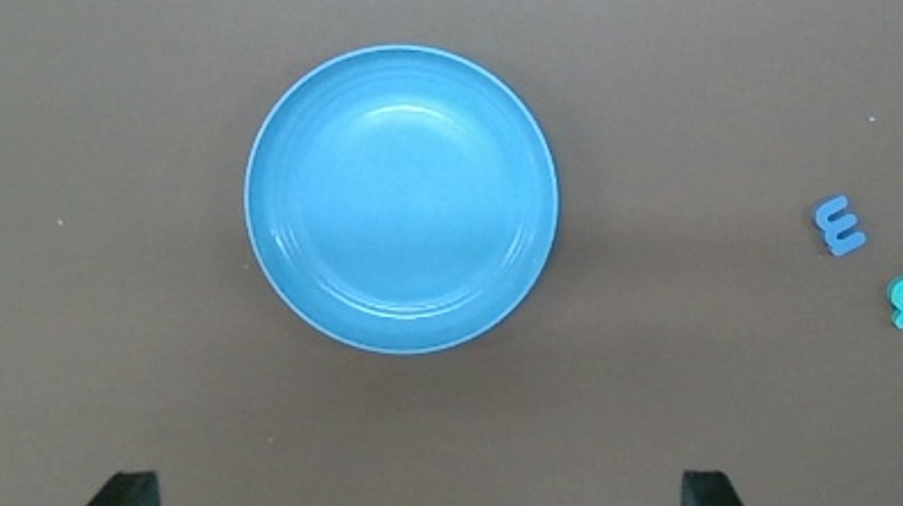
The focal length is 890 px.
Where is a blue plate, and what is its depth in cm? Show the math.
Location: (404, 201)
Edge pixels: (245, 200), (559, 200)
Span in the image = 559 - 245 = 314 px
Physical span ≈ 20.0 cm
Distance from the camera = focal length × physical span / span in the image = 890 × 20.0 / 314 = 56.7 cm
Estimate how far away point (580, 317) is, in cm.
59.3
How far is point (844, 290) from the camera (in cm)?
59.0
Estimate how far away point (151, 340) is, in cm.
59.7
